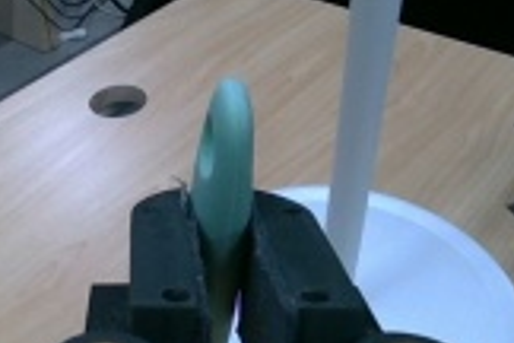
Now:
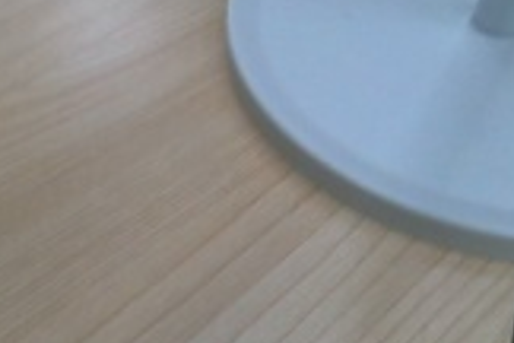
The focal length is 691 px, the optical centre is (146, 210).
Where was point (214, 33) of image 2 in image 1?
hidden
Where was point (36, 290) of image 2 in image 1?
out of view
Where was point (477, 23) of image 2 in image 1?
hidden
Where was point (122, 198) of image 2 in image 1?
out of view
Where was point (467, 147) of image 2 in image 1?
out of view
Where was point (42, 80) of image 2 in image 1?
out of view
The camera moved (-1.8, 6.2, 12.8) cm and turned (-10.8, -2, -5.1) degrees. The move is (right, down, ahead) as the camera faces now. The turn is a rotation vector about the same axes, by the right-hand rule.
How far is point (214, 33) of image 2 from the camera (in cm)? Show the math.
In image 1: hidden, so can't triangulate
Depth by eye: about 28.4 cm
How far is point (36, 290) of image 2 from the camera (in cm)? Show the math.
In image 1: out of view, so can't triangulate
Depth by eye: about 21.3 cm
